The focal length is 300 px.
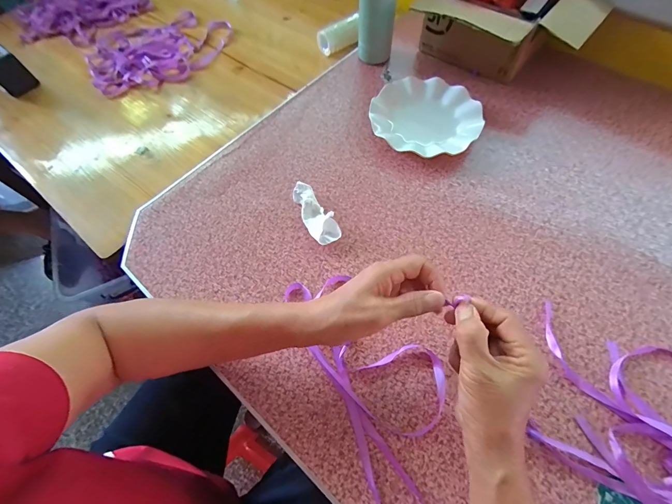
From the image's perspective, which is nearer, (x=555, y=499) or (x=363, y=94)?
(x=555, y=499)

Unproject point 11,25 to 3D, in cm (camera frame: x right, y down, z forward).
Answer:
(-70.9, -49.5, 66.3)

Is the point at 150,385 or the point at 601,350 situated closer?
the point at 601,350

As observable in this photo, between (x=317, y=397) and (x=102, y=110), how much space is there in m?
0.76

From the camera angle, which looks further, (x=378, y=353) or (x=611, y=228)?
(x=611, y=228)

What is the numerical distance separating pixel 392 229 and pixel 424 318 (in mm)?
133

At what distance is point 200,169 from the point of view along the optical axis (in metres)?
0.49

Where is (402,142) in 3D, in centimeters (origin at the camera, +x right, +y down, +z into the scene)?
(10.7, -17.8, 49.1)

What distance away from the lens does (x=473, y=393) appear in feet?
0.80

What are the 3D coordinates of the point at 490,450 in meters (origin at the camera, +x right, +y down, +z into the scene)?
(0.118, 0.153, 0.233)

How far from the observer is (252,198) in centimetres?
46.6

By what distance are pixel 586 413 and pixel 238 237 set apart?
1.524ft

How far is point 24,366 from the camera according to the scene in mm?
221

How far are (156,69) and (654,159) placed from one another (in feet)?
2.96

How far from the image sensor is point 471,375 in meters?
0.24

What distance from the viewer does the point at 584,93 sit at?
54.5cm

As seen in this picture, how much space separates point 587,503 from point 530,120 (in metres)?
0.53

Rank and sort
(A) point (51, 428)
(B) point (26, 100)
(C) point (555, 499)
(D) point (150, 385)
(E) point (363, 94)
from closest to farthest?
(A) point (51, 428) → (C) point (555, 499) → (D) point (150, 385) → (E) point (363, 94) → (B) point (26, 100)

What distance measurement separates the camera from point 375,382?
13.58 inches

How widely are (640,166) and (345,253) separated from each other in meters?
0.48

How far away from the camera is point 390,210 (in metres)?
0.45

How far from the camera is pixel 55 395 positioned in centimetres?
22.6

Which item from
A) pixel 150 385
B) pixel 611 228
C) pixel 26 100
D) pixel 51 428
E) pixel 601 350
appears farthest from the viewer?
pixel 26 100
